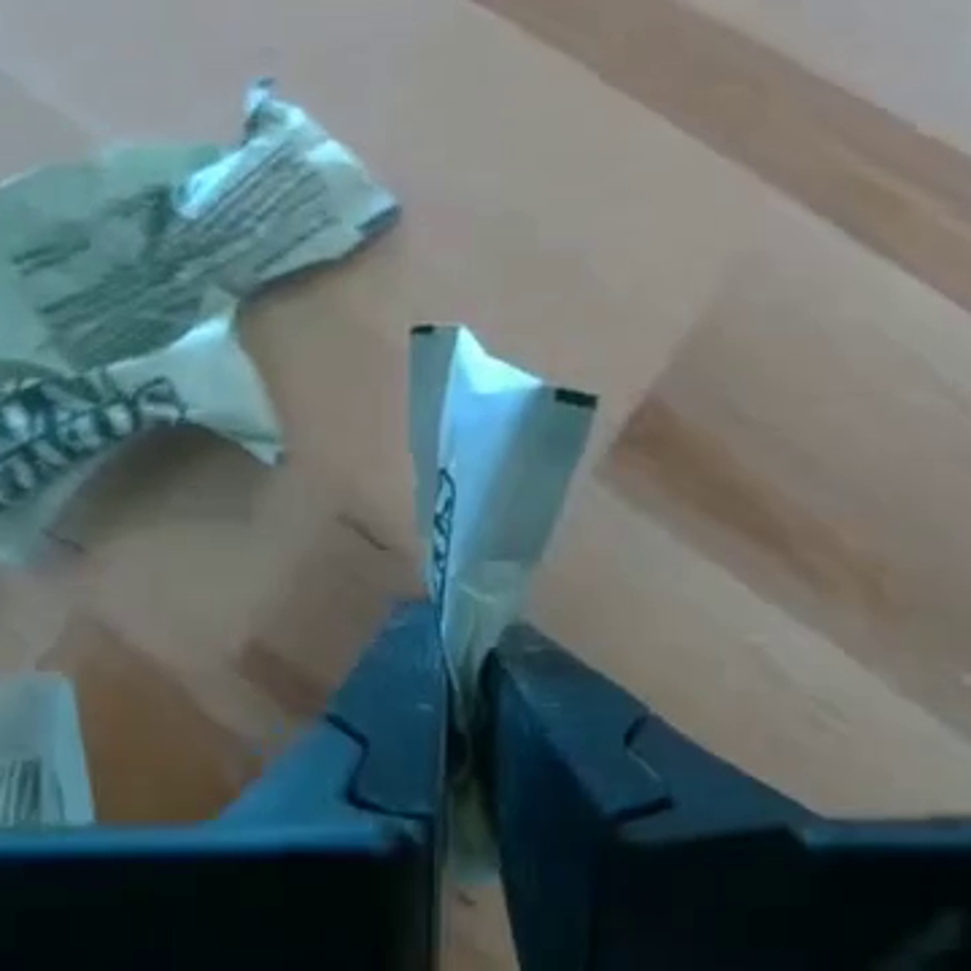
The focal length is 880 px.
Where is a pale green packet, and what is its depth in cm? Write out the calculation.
Position in the image: (60, 271)
Endpoints: (108, 153), (174, 336)
Size in the image = √((174 - 108)² + (336 - 153)²) = 195 px
Physical size ≈ 2.3 cm
Depth = focal length × physical size / size in the image = 880 × 2.3 / 195 = 10.4 cm
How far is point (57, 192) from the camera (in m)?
0.103
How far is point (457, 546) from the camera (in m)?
0.096
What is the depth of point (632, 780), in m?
0.063
